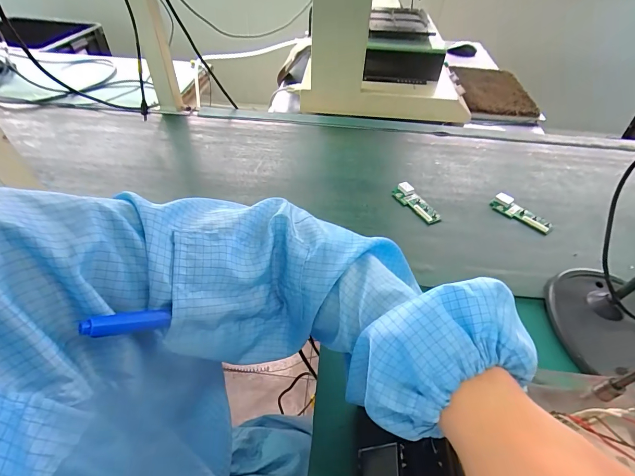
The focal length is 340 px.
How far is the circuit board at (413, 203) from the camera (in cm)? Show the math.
Endpoints: (397, 184), (436, 223)
True span ~ 9.4 cm
Apparent span = sqrt((436 - 397)**2 + (223 - 184)**2) = 55 px
Depth = focal length * true span / apparent span = 340 * 9.4 / 55 = 58.1 cm
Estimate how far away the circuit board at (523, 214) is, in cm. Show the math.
Endpoints: (493, 198), (550, 230)
True span ~ 11.1 cm
Apparent span = sqrt((550 - 493)**2 + (230 - 198)**2) = 65 px
Depth = focal length * true span / apparent span = 340 * 11.1 / 65 = 58.1 cm
